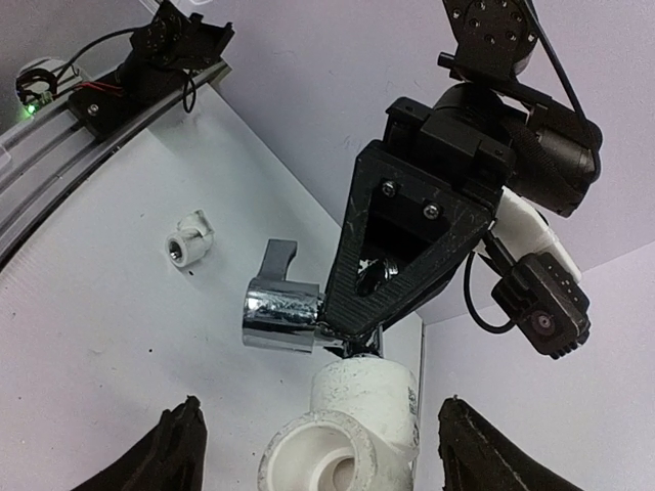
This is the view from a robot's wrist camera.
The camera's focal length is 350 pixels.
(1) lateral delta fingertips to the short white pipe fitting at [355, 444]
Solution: 7 mm right
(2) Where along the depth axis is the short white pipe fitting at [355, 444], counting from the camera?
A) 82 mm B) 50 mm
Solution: A) 82 mm
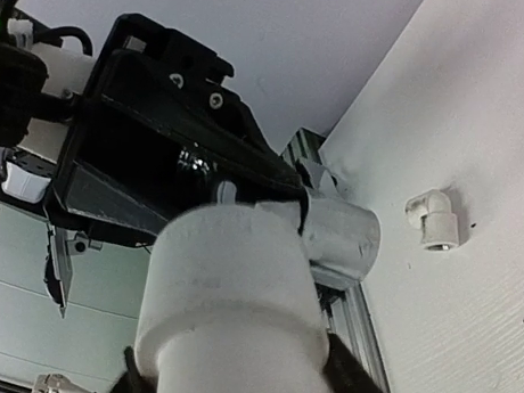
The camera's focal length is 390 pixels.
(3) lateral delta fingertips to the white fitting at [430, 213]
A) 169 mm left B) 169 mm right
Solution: B) 169 mm right
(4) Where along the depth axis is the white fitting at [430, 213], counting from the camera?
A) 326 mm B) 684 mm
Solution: A) 326 mm
